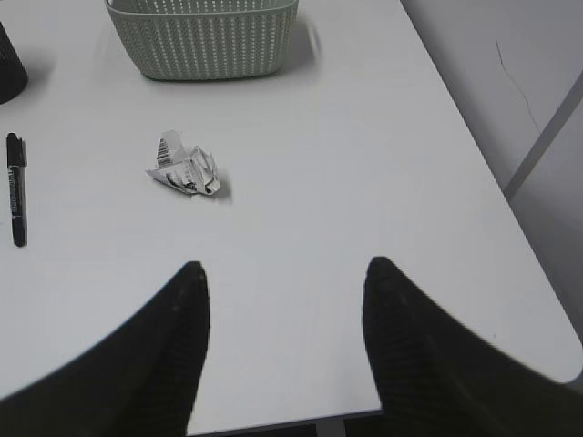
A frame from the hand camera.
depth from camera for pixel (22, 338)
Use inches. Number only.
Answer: 13.3
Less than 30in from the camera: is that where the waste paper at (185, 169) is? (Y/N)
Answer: Y
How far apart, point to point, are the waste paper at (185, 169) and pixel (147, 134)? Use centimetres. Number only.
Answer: 8.0
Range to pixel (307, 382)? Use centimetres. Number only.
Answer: 32.6
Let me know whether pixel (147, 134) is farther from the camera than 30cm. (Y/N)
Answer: Y
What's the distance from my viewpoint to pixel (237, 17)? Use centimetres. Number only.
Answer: 46.2
